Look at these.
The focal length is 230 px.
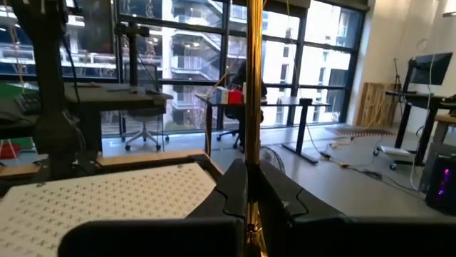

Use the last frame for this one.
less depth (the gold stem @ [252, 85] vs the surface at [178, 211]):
gold stem @ [252, 85]
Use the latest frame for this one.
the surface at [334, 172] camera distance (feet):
9.2
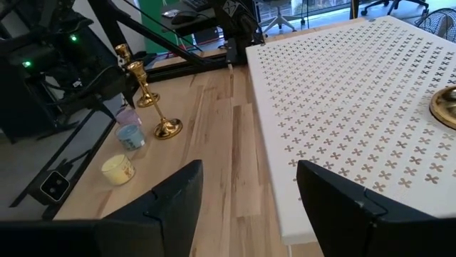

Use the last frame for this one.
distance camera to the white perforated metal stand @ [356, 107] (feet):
0.7
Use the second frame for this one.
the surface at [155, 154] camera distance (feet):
1.5
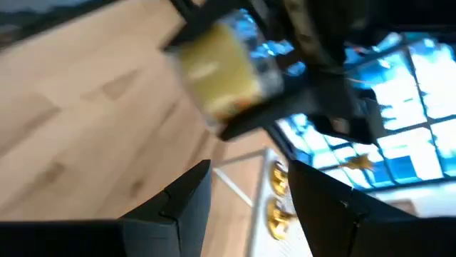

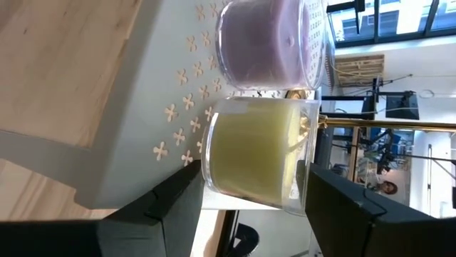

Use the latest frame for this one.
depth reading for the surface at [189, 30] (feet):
0.3
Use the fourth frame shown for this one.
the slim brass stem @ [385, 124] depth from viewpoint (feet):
0.6
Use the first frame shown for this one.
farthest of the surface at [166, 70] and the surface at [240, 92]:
surface at [166, 70]
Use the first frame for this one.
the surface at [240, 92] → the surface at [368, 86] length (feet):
12.3
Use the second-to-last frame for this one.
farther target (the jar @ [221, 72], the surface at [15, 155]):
surface at [15, 155]
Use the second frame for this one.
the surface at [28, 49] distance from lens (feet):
1.3
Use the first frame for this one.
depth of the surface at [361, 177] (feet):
8.9
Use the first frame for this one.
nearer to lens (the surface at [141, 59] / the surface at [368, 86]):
surface at [141, 59]
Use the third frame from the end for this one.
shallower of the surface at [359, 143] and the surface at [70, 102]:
surface at [359, 143]
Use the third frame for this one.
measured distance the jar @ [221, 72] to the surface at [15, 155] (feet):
1.0
